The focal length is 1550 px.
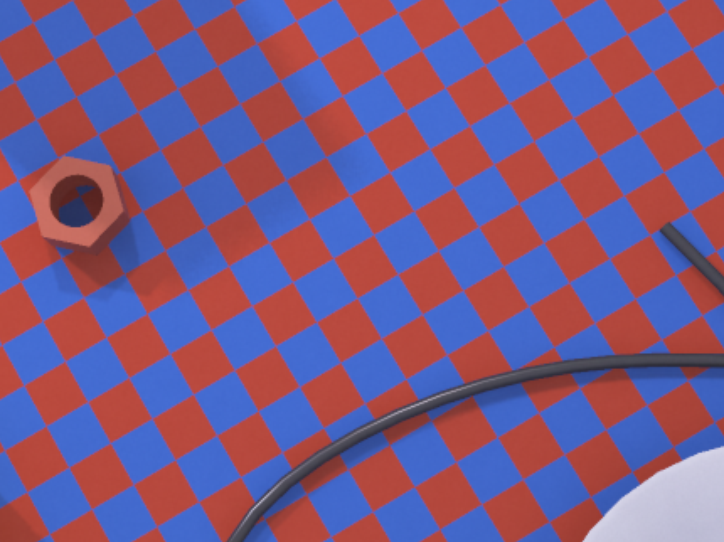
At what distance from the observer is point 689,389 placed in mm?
579

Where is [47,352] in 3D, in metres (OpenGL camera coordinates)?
(-0.119, -0.031, -0.585)

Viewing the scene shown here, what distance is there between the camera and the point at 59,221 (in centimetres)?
59.2

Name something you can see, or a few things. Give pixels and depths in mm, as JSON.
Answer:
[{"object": "nut", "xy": [68, 180], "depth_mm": 586}]

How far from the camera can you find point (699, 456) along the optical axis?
0.553 m

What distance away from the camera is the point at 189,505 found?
1.882 ft

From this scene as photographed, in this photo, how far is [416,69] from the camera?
604 mm

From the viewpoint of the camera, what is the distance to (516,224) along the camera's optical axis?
0.592 meters

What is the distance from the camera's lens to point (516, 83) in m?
0.602

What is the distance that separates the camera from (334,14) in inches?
23.97
